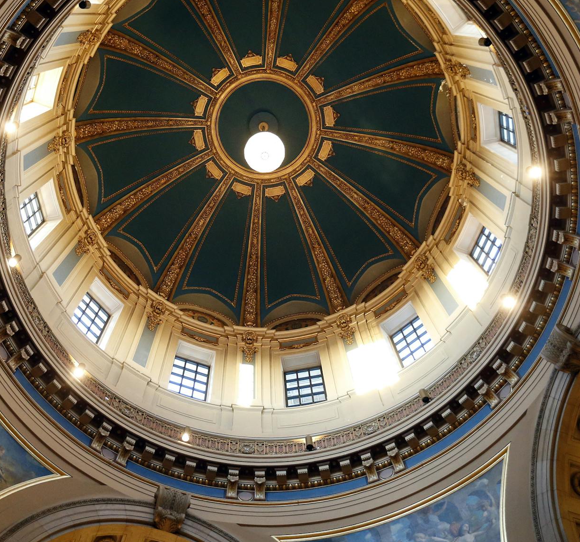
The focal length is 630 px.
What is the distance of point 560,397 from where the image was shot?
14.2 metres

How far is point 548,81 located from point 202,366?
583 inches

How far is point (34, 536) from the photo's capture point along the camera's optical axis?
518 inches

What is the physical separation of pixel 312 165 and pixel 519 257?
49.0 ft

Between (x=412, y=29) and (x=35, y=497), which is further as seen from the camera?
(x=412, y=29)

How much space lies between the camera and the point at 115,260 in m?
24.8

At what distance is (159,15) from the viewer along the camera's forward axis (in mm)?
25410

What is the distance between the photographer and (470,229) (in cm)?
2216

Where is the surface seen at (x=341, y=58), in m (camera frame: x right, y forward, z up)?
(2.26, 27.83, 9.42)

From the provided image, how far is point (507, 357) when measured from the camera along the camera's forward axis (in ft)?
52.9

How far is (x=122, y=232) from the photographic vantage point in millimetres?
26089

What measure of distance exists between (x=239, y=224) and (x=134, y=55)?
887 cm

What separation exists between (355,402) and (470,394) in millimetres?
4349

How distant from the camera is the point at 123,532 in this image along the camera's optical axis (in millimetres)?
14837

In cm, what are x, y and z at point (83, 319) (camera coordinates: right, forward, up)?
(-673, 2040, -159)

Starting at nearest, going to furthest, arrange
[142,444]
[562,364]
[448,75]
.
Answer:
1. [562,364]
2. [142,444]
3. [448,75]

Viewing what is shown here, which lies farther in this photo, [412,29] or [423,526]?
[412,29]

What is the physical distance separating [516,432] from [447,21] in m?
13.4

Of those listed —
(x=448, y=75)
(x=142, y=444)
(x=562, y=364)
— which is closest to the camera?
(x=562, y=364)

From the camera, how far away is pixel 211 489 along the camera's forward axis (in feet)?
55.0

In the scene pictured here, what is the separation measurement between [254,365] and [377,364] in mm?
4688

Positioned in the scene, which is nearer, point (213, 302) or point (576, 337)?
point (576, 337)

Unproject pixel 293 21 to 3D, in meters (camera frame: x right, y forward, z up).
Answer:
(0.14, 27.19, 10.88)
